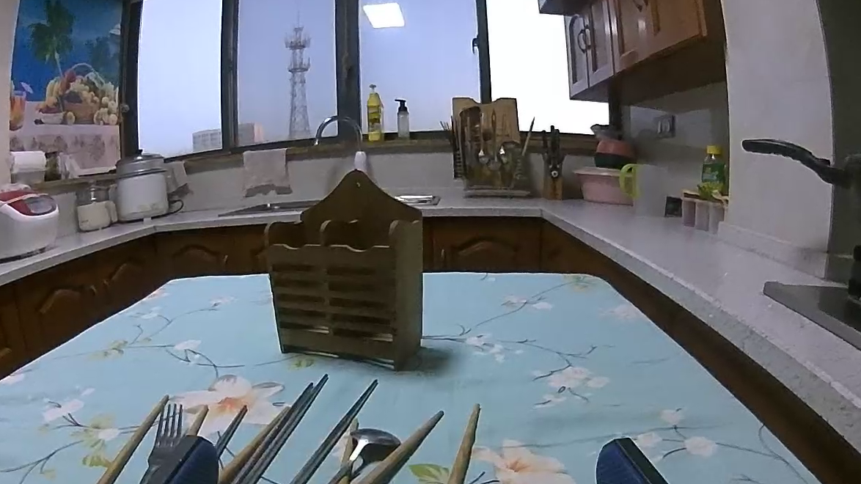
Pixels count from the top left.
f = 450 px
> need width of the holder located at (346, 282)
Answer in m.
Approximately 0.162m
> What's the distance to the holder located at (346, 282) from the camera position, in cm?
Approximately 42.3cm
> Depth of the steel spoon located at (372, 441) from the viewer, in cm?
Approximately 29.9cm
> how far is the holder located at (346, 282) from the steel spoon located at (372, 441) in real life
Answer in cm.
Approximately 17.2cm
